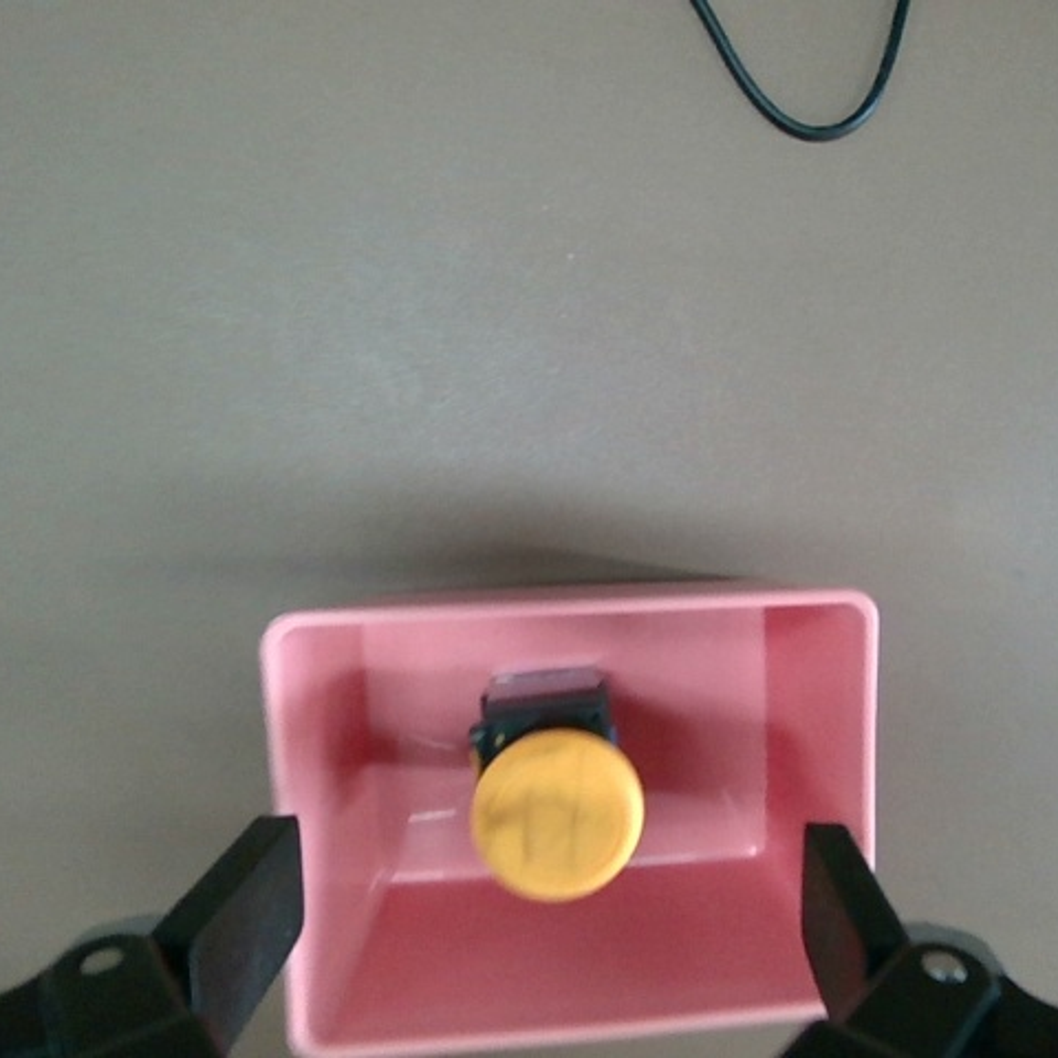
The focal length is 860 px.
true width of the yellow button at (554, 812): 3.7 centimeters
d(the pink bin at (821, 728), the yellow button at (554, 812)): 8.7 centimeters
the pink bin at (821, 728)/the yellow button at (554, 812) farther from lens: the pink bin
